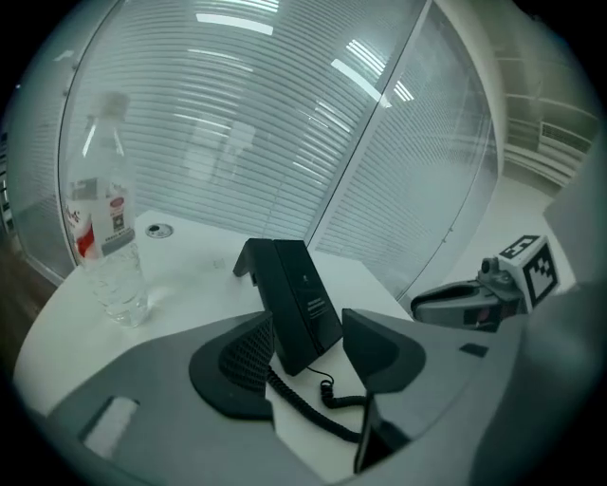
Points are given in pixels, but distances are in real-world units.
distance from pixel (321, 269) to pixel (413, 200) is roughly 58 centimetres
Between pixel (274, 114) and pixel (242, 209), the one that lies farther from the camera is pixel (242, 209).
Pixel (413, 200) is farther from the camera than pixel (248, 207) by 18 centimetres.
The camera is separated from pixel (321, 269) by 44 centimetres.
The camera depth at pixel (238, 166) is 35 centimetres.
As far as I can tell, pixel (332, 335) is 19 centimetres from the camera.
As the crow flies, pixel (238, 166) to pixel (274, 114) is 17 centimetres.
